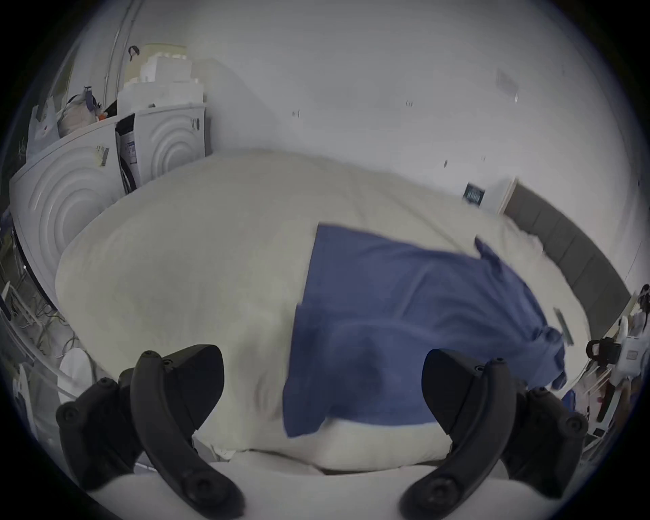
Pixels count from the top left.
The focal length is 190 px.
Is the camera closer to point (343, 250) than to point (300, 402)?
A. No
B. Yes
A.
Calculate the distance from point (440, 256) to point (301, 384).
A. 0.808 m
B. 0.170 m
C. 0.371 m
C.
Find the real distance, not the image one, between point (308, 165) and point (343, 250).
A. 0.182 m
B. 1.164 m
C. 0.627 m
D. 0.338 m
C.
